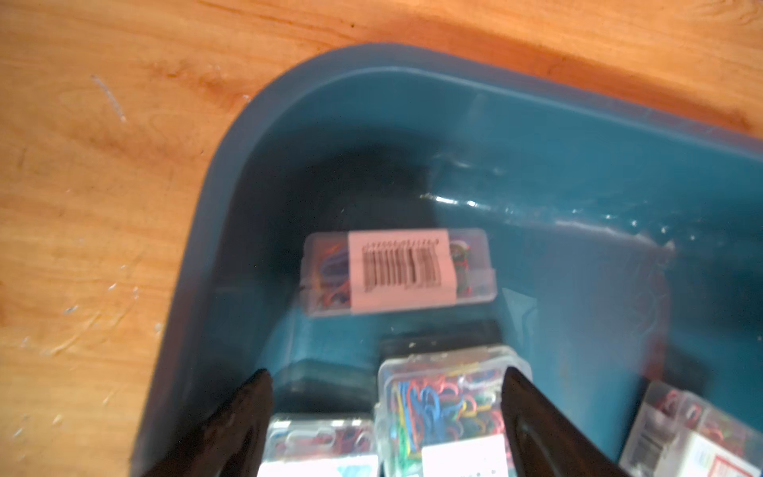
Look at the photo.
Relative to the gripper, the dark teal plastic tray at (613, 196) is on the right.
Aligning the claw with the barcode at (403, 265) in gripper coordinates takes 0.6cm to the right and 3.7cm up.
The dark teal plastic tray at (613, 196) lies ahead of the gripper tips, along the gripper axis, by 5.8cm.
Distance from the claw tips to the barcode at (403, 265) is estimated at 4.0cm.
